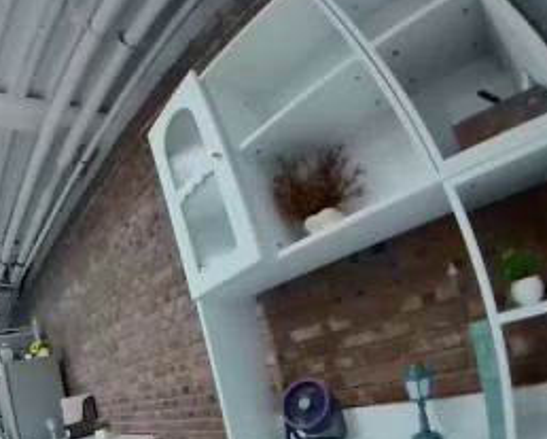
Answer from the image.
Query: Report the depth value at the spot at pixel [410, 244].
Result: about 0.939 meters
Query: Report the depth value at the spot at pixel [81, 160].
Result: about 1.878 meters
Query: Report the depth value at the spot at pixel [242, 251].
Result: about 0.838 meters
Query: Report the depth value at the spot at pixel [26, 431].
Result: about 1.593 meters
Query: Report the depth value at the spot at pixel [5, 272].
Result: about 2.547 meters
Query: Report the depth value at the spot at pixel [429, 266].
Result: about 0.899 meters
